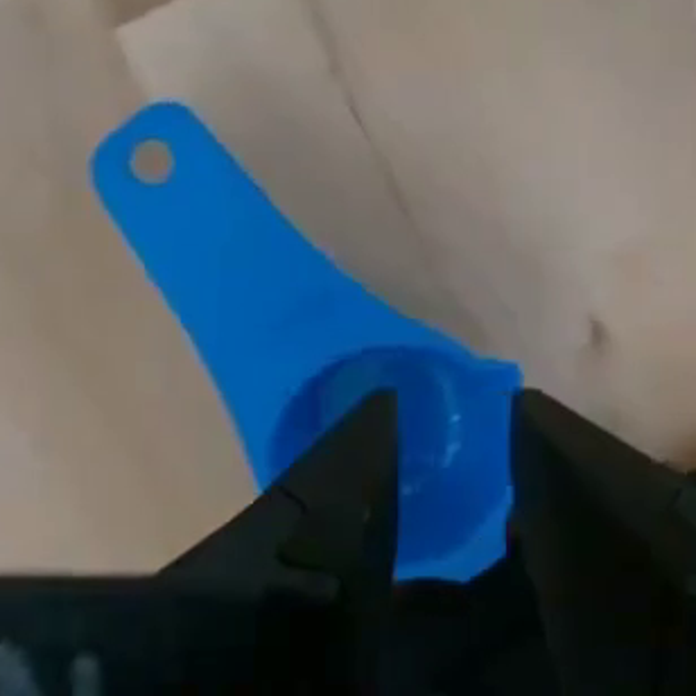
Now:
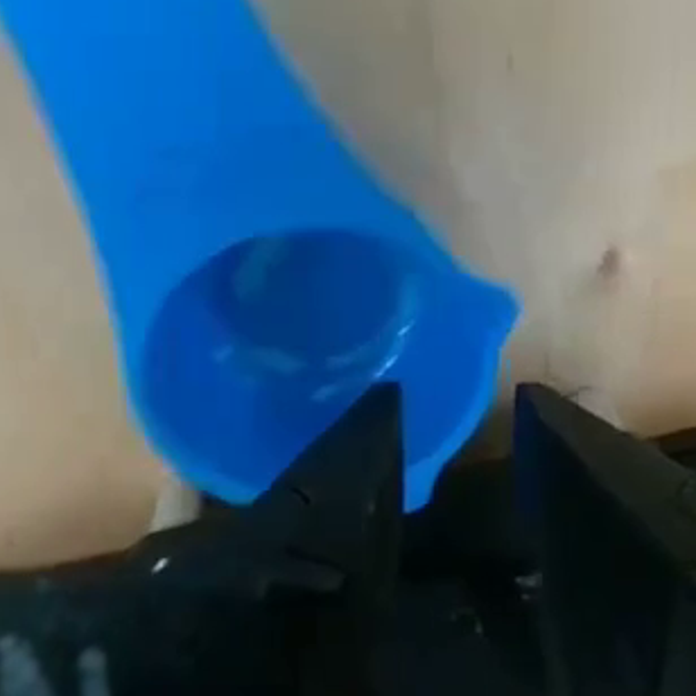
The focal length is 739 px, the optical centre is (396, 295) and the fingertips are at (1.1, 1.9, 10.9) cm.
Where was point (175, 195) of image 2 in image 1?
[265, 346]
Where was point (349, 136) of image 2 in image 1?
[371, 287]
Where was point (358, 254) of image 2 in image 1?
[401, 364]
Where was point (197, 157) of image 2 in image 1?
[279, 315]
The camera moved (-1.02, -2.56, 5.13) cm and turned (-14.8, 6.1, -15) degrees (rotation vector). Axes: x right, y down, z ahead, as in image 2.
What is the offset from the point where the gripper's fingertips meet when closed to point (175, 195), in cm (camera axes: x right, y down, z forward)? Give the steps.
In image 1: (265, 346)
Lens distortion: small
Corrected for the turn = (265, 346) rotated by (14.8, -6.1, 15) degrees = (195, 106)
Disparity in y = 106 - 195 = -89 px
Pixels from centre = 106 - 295 = -189 px
Depth = (focal length * move down - pixels from centre * move ahead) / disparity = (739 * (-2.56) - (-189) * 5.13) / (-89) = (-1891.84 - (-969.57)) / (-89) = -922.27 / (-89) = 10.4 cm
Right of the camera = (x - centre x) * depth / focal length = (175 - 396) * 10.4 / 739 = -3.1 cm
Down from the camera = (y - centre y) * depth / focal length = (195 - 295) * 10.4 / 739 = -1.4 cm
From the fingertips = (right, down, depth) - fingertips = (-3.1, -1.4, 10.4) - (1.1, 1.9, 10.9) = (-4.2, -3.3, -0.5) cm
Between the fingers? no
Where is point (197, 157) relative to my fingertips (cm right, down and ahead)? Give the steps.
In image 1: (279, 315)
Lens distortion: small
Corrected for the turn = (279, 315) rotated by (14.8, -6.1, 15) degrees = (216, 77)
Disparity in y = 77 - 157 = -80 px
Pixels from centre = 77 - 295 = -218 px
Depth = (focal length * move down - pixels from centre * move ahead) / disparity = (739 * (-2.56) - (-218) * 5.13) / (-80) = (-1891.84 - (-1118.34)) / (-80) = -773.5 / (-80) = 9.7 cm
Right of the camera = (x - centre x) * depth / focal length = (197 - 396) * 9.7 / 739 = -2.6 cm
Down from the camera = (y - centre y) * depth / focal length = (157 - 295) * 9.7 / 739 = -1.8 cm
From the fingertips = (right, down, depth) - fingertips = (-2.6, -1.8, 9.7) - (1.1, 1.9, 10.9) = (-3.7, -3.7, -1.2) cm
Between the fingers? no
